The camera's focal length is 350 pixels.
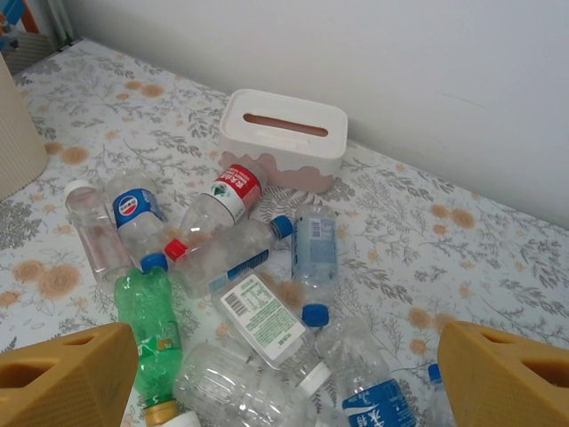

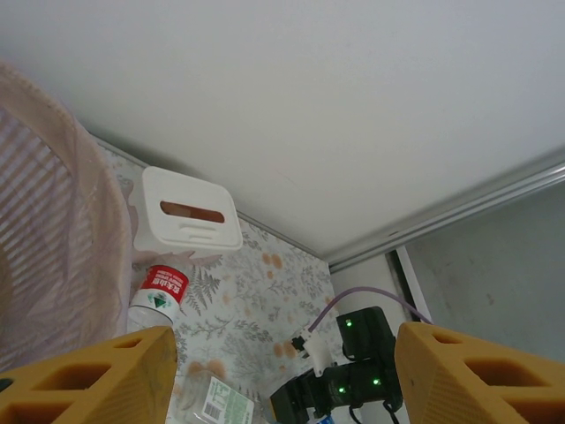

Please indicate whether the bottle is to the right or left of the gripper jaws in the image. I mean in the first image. right
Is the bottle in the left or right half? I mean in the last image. left
